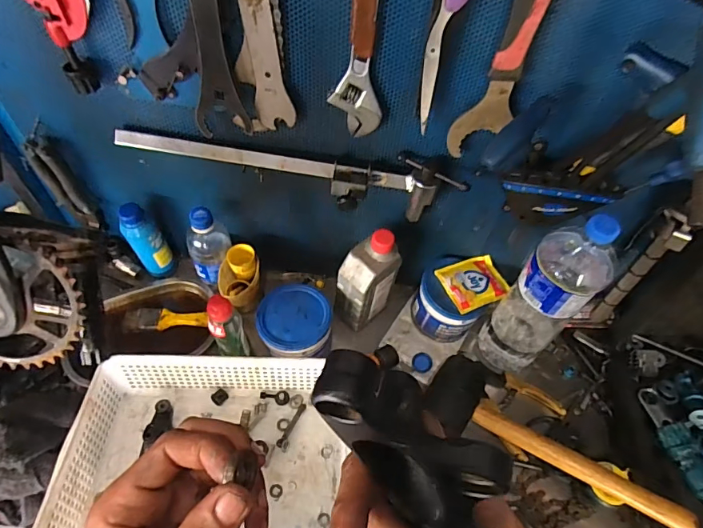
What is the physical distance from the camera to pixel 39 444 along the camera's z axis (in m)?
0.517

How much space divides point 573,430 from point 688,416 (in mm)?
146

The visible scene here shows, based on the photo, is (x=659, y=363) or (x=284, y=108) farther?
(x=659, y=363)

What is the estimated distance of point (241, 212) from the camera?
2.233 feet

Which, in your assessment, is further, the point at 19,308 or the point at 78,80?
the point at 78,80

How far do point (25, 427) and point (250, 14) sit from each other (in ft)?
1.709

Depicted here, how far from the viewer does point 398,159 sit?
55.8 centimetres

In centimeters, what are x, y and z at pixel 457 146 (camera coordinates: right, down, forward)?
(12.2, -13.6, 52.1)

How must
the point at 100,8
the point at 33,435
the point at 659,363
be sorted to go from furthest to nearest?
the point at 659,363 → the point at 33,435 → the point at 100,8

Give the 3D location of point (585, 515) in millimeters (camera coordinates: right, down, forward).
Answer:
(304, 327, 566)

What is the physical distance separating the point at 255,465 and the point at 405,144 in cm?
42.3

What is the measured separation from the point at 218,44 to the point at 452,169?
0.977ft

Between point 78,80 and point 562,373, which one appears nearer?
point 78,80

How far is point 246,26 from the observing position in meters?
0.448

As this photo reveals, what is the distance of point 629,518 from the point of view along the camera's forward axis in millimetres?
568

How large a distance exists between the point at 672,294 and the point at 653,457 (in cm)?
21.4

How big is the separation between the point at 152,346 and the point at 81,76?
37.7cm

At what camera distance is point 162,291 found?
2.365 ft

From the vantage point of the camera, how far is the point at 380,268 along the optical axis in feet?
1.966

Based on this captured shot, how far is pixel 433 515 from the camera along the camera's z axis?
211 mm

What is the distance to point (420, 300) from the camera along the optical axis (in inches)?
26.57

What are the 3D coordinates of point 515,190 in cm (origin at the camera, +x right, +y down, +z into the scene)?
(19.6, -8.8, 53.7)

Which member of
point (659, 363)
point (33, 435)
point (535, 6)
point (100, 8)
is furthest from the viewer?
point (659, 363)
